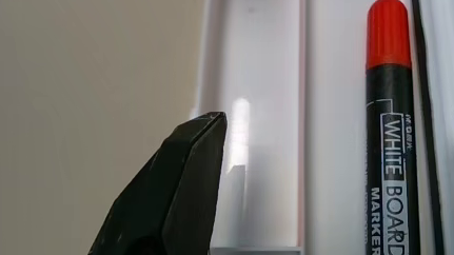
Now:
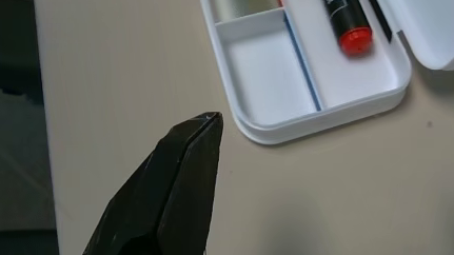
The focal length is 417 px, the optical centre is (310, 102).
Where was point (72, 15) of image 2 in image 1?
[8, 138]
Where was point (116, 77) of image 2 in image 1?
out of view
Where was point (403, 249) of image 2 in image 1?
out of view
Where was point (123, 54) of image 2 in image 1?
[56, 230]
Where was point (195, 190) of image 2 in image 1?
on the gripper
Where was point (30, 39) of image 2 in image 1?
hidden
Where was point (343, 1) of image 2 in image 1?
out of view
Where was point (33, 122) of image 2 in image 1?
hidden
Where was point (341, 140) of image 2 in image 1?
out of view
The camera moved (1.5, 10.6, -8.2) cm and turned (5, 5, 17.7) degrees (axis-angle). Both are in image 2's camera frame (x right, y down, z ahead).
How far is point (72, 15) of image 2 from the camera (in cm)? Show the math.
Same point in image 1: (8, 138)
Lens distortion: too large to triangulate
Depth ≈ 21.8 cm
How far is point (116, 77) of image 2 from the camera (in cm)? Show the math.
Same point in image 1: out of view, so can't triangulate
Depth ≈ 20.4 cm
